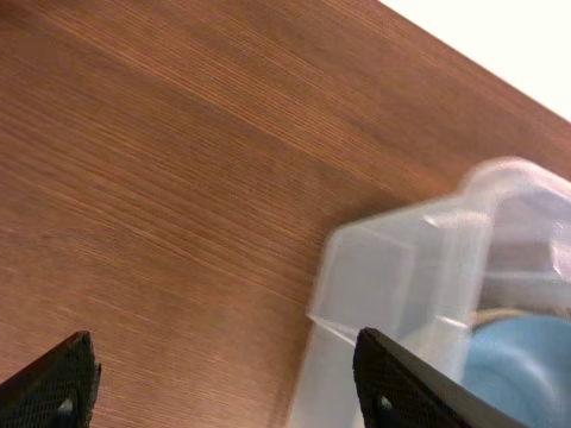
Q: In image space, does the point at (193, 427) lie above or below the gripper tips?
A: below
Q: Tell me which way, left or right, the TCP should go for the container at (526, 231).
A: right
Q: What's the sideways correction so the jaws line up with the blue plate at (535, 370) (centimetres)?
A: right 21.6 centimetres
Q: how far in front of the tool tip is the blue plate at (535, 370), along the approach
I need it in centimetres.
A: 12.4 centimetres
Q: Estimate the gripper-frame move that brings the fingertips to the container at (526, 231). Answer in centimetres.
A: right 15.7 centimetres, down 2.4 centimetres, forward 10.7 centimetres
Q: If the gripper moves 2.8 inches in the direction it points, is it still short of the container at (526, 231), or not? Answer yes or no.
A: yes
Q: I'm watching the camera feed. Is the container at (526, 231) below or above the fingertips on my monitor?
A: above
